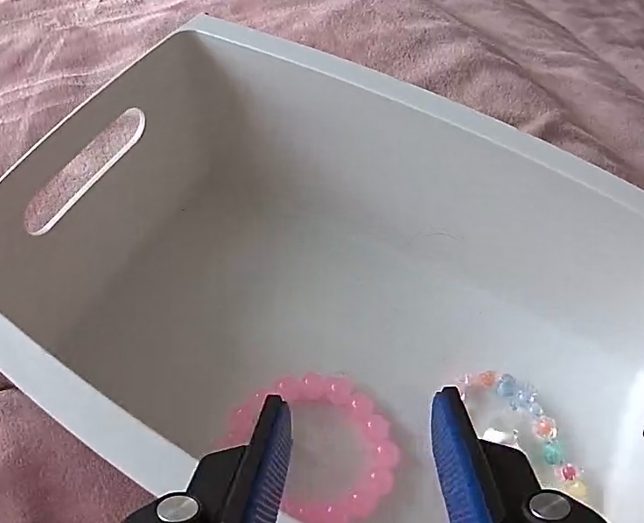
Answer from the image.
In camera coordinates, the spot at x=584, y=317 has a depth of 24.2 cm.
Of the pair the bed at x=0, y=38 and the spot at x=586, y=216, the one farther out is the bed at x=0, y=38.
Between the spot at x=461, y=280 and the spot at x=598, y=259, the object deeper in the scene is the spot at x=461, y=280.
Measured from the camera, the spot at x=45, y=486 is 19.9 cm away.
